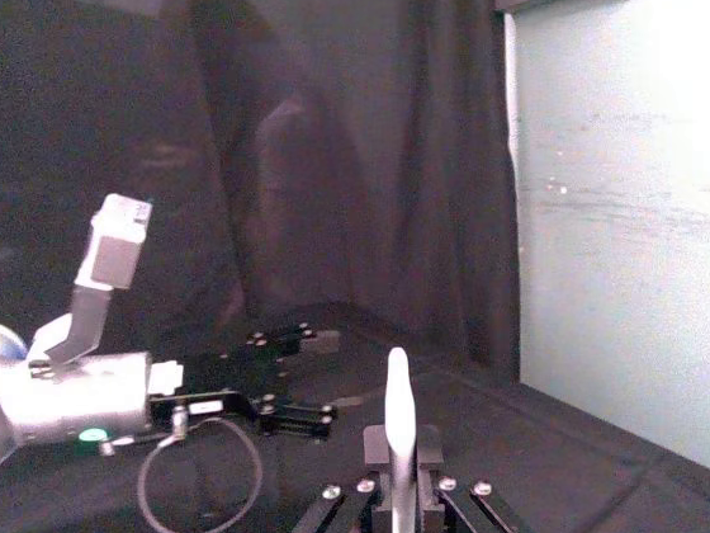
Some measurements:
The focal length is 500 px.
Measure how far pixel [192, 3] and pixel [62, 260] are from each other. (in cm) Approx. 41.8 centimetres.
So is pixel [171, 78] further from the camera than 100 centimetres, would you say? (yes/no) No.
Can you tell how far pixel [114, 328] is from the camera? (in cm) Approx. 78.9 centimetres.
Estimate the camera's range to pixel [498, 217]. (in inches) Approx. 34.5 inches.
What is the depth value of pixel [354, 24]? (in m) Approx. 0.793 metres.
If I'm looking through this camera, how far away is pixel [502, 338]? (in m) Approx. 0.923 metres.
